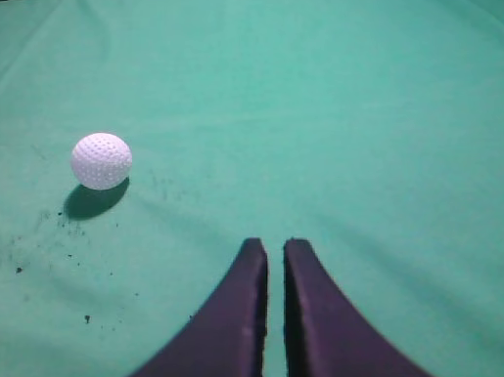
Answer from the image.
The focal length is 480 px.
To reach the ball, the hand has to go left.
